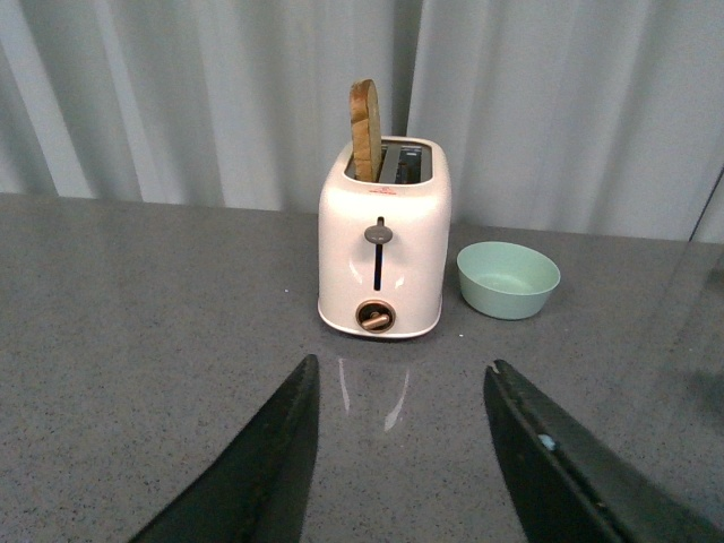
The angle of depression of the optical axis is 30 degrees.
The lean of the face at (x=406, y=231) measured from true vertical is 7 degrees.
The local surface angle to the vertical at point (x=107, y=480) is 90 degrees.
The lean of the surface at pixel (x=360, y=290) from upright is 2 degrees.
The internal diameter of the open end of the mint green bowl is 4.7 in.
